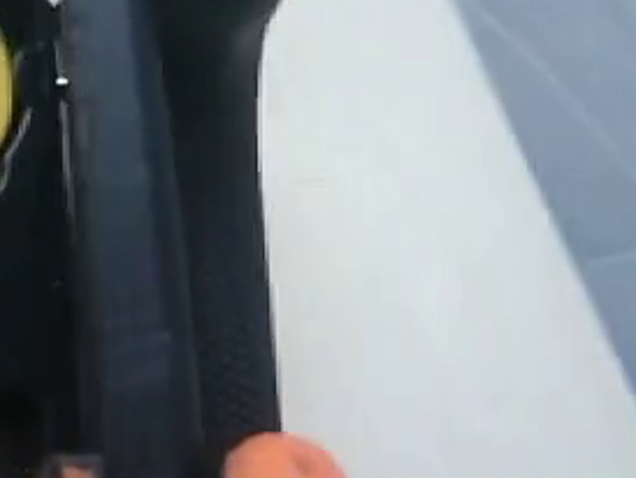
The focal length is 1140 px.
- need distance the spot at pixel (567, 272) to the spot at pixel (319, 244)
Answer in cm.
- Somewhere around 11.5cm.
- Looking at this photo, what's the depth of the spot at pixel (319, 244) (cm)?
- 39.6cm or so.
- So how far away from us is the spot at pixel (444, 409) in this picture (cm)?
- That's 41.8cm.
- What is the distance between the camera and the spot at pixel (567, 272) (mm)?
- 459mm from the camera.
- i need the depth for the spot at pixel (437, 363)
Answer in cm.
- 42.0cm.
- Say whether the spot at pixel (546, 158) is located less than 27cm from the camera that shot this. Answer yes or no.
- No.
